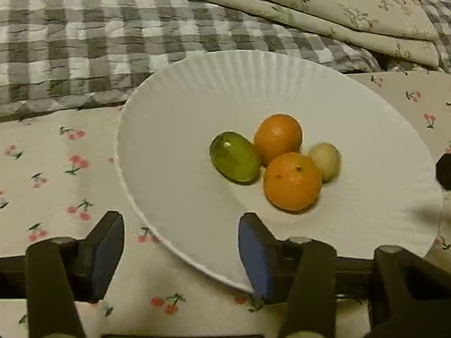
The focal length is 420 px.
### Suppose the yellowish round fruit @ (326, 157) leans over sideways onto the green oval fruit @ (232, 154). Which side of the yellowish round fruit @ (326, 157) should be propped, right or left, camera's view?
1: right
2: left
2

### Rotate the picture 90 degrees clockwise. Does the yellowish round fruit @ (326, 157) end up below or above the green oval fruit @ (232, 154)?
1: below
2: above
1

